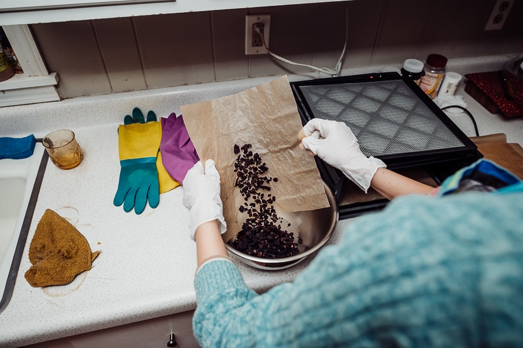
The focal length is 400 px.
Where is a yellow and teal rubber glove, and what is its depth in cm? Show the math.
Pixel: (139, 162)
Endpoints: (136, 213), (140, 110)
Size in the image = √((140 − 136)² + (213 − 110)²) = 103 px
True size ≈ 25.3 cm
Depth = focal length × true size / size in the image = 400 × 25.3 / 103 = 98.3 cm
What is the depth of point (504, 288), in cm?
35.6
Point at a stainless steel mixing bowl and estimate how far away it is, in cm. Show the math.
Pixel: (305, 229)
Endpoints: (251, 265), (337, 211)
Size in the image = √((337 − 251)² + (265 − 211)²) = 102 px
True size ≈ 21.2 cm
Depth = focal length × true size / size in the image = 400 × 21.2 / 102 = 83.1 cm
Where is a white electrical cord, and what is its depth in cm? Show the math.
Pixel: (319, 69)
Endpoints: (263, 46), (344, 53)
Size in the image = √((344 − 263)² + (53 − 46)²) = 81 px
True size ≈ 23.6 cm
Depth = focal length × true size / size in the image = 400 × 23.6 / 81 = 116.5 cm
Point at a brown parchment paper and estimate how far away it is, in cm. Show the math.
Pixel: (265, 139)
Endpoints: (218, 98), (308, 210)
Size in the image = √((308 − 218)² + (210 − 98)²) = 144 px
True size ≈ 31.6 cm
Depth = focal length × true size / size in the image = 400 × 31.6 / 144 = 87.8 cm
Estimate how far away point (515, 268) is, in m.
0.36
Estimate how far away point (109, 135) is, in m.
1.04
